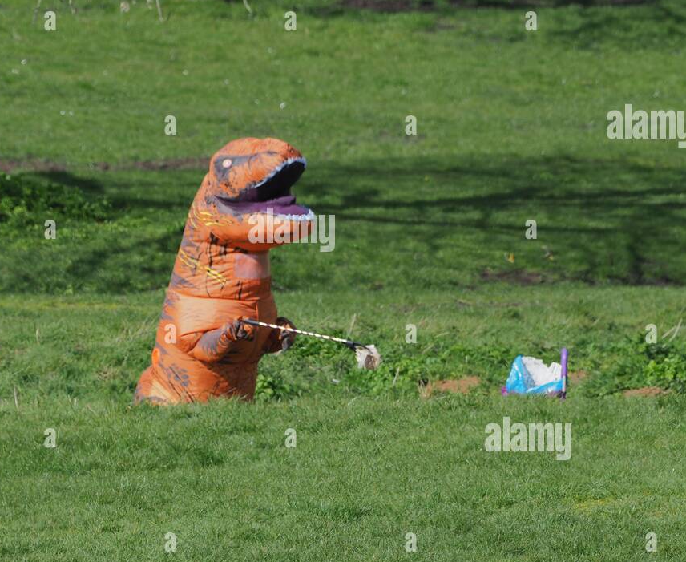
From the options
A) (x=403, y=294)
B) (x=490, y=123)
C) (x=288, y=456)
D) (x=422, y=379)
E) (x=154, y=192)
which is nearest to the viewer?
(x=288, y=456)

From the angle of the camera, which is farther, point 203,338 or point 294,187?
point 294,187

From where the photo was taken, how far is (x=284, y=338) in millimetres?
10074

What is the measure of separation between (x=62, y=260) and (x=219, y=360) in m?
6.75

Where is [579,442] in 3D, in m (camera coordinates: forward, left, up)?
(9.82, -1.55, -1.06)

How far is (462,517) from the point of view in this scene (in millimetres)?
8227

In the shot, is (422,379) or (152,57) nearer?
(422,379)

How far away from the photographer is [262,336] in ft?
33.1

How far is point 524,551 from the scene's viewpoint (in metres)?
7.72

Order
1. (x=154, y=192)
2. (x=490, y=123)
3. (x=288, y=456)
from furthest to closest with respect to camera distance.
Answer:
(x=490, y=123) → (x=154, y=192) → (x=288, y=456)

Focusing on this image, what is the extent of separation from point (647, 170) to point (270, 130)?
613cm

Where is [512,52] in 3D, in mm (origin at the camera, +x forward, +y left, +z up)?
(30271, -3453, 4657)

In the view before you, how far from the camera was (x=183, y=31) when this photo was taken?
30.5 meters

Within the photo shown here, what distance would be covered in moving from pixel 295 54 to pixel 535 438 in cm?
2045

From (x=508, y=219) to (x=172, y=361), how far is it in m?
9.73

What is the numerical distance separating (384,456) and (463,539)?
1.69 metres

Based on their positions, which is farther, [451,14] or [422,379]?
[451,14]

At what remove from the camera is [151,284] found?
640 inches

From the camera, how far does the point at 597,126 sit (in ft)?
83.8

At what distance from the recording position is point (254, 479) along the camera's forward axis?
8974 millimetres

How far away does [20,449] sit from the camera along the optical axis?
9.58 metres

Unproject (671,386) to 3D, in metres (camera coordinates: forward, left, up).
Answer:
(11.38, -2.51, -0.80)

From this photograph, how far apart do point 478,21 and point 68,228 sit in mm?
15955
